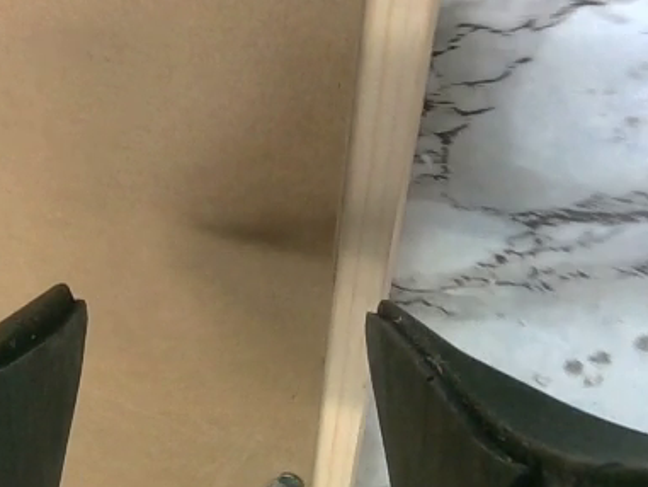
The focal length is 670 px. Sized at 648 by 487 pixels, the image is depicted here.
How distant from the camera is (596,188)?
0.158m

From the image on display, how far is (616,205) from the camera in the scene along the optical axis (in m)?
0.159

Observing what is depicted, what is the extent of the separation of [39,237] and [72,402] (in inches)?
2.64

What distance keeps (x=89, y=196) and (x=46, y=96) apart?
0.030 metres

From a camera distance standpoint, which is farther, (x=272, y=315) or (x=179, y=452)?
(x=179, y=452)

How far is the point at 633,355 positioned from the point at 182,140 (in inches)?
4.95

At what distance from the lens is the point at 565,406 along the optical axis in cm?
9.3

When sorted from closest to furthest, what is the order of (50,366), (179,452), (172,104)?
(50,366), (172,104), (179,452)

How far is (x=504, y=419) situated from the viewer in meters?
0.085

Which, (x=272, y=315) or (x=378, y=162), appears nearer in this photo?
(x=378, y=162)

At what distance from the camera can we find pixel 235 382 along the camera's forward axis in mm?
200

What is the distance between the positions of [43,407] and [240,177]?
7.2 cm

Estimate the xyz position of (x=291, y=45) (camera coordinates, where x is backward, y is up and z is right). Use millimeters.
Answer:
(-145, 43, -7)

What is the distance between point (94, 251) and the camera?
0.193 metres

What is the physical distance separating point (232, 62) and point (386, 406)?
0.271 feet

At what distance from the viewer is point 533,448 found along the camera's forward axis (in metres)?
0.072

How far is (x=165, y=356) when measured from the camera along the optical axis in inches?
8.02

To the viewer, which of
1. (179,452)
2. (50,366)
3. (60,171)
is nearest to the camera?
(50,366)

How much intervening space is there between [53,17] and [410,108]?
93 mm

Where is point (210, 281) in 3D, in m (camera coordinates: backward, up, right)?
(-0.186, -0.011, -0.032)

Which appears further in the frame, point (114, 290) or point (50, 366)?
point (114, 290)

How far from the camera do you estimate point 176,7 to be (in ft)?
0.489

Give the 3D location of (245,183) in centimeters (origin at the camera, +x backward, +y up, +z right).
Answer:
(-16.5, 1.5, -2.0)
